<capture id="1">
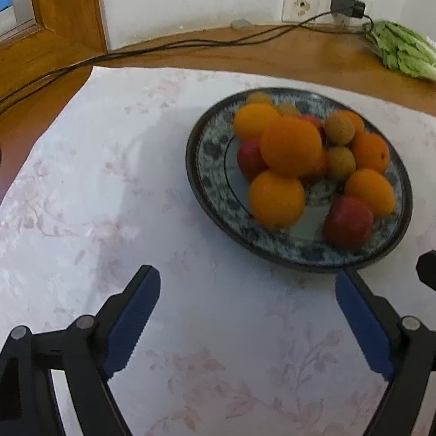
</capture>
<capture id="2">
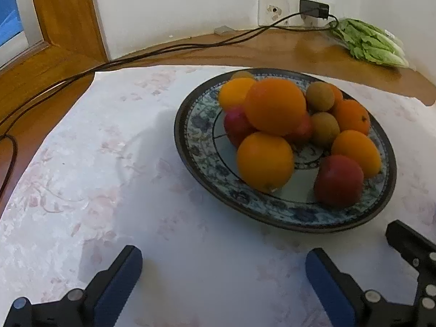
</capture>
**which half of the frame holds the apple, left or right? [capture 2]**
right

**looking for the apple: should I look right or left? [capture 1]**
right

